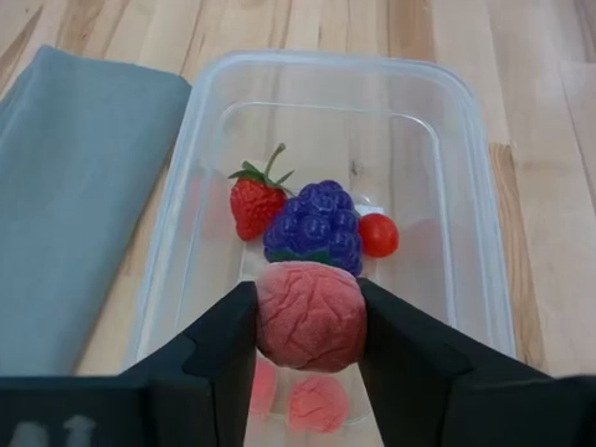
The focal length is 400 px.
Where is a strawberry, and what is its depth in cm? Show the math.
Position in the image: (256, 193)
Edges: (229, 202), (282, 187)
Size in the image = sqrt((282 - 229)^2 + (202 - 187)^2) = 55 px
Actual size: about 2.9 cm
Depth = focal length * actual size / size in the image = 400 * 2.9 / 55 = 21.1 cm
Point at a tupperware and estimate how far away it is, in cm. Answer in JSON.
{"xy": [353, 122], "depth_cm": 27.1}
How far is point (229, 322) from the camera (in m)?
0.078
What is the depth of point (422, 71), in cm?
17.6
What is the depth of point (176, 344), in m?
0.069
